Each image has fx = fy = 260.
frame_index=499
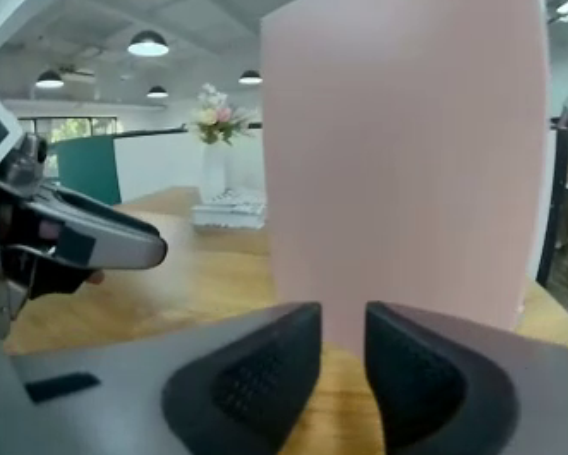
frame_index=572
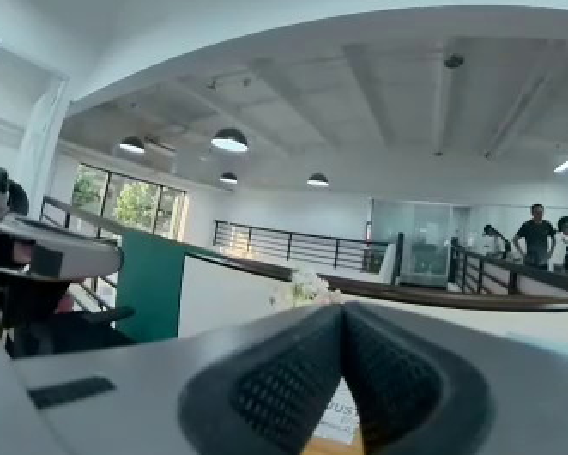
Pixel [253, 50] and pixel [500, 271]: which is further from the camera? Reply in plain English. pixel [500, 271]
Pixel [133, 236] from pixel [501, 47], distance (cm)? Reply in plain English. They're about 395.3 centimeters apart.
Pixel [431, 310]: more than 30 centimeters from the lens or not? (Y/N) Y
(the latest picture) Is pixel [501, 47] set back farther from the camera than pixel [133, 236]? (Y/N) Y
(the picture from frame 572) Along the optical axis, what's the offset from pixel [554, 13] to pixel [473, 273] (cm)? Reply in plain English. Roughly 282.4 centimeters farther from the camera.
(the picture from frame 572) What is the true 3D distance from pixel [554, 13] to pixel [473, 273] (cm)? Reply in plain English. 367.8 centimeters
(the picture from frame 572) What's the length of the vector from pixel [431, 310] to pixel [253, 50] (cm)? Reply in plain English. Best guess: 156.0 centimeters.
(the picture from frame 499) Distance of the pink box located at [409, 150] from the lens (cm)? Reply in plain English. Looks like 14.1 centimeters.
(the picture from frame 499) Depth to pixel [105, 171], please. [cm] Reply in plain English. Depth: 114.3 centimeters.
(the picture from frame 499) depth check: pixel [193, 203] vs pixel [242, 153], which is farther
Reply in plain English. That would be pixel [242, 153].
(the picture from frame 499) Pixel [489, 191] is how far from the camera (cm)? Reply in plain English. It's about 11.1 centimeters away.
